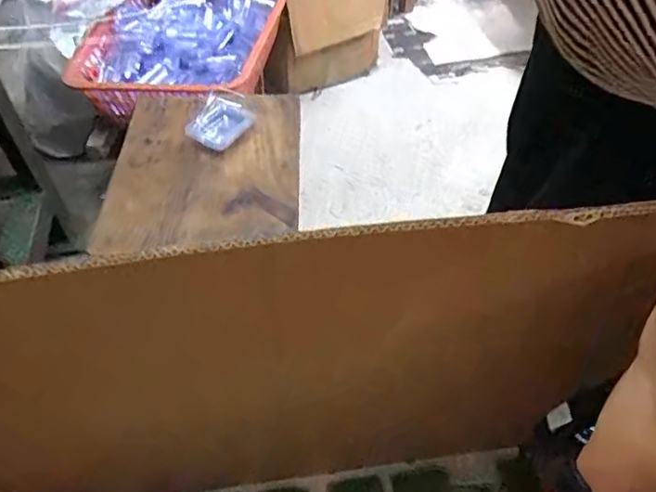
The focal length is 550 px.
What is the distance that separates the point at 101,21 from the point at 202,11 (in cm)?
23.5

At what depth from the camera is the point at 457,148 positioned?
1.55 m

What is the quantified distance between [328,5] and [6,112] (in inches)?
33.30

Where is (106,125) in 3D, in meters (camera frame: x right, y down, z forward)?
(-0.474, -0.257, 1.149)

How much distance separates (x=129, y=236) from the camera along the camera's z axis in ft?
2.17

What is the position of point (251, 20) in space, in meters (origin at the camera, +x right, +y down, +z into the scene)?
(-0.183, -0.539, 1.313)

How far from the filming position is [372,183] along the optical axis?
1427 mm

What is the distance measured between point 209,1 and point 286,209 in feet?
2.77

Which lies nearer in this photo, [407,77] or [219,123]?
[219,123]

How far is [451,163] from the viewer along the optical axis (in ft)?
4.94

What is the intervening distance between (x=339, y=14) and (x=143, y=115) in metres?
0.84

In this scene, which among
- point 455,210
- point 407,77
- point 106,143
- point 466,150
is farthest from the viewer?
point 407,77

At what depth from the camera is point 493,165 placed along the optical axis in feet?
4.90

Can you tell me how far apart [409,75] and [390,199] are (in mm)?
555

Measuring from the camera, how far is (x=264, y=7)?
1.33m

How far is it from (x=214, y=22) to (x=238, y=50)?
90mm

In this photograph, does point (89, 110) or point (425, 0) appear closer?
point (89, 110)

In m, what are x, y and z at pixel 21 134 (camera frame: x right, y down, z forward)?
(-0.620, -0.227, 1.075)

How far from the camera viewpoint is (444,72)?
1.77 metres

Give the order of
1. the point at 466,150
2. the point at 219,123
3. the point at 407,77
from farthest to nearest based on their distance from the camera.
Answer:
the point at 407,77
the point at 466,150
the point at 219,123

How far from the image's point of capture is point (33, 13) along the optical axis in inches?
44.83

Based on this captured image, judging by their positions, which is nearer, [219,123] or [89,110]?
[219,123]

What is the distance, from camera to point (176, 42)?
1.25m
